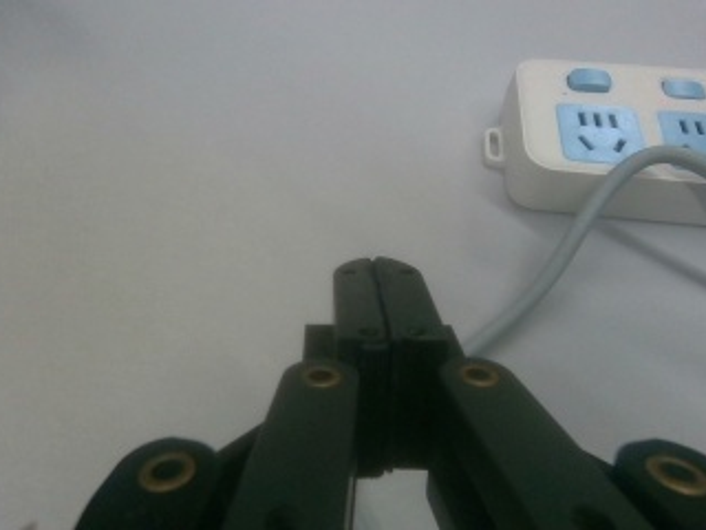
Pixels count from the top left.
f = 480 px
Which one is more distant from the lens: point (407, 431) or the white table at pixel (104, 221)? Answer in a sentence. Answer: Given point (407, 431) and the white table at pixel (104, 221), the farther one from the lens is the white table at pixel (104, 221).
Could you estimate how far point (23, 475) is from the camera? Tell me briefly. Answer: Measured from the camera, point (23, 475) is 15.7 centimeters away.
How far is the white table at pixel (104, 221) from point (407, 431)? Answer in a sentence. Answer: The distance of the white table at pixel (104, 221) from point (407, 431) is about 18.3 centimeters.
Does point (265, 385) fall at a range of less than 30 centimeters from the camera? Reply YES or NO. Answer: YES.
